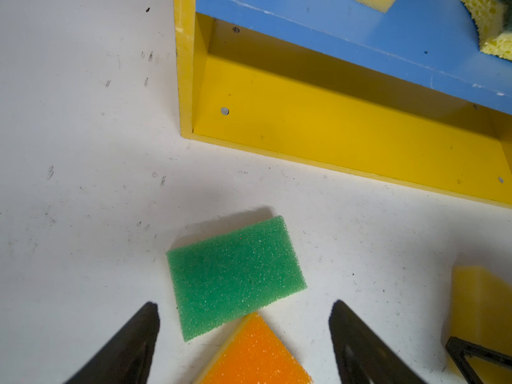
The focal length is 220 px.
Measured only along the gripper's pointing direction, how far away from the fingertips is the green-topped sponge at pixel 233,276?
7.4cm

what sideways move puts the gripper in line with the green-topped sponge at pixel 233,276?
0.6cm to the left

how far forward must the claw go to be level with the orange-topped sponge at pixel 252,356
3.6cm

Robot, how far up or down in your own frame do you need to shift to line up with the orange-topped sponge at pixel 252,356?
10.2cm down

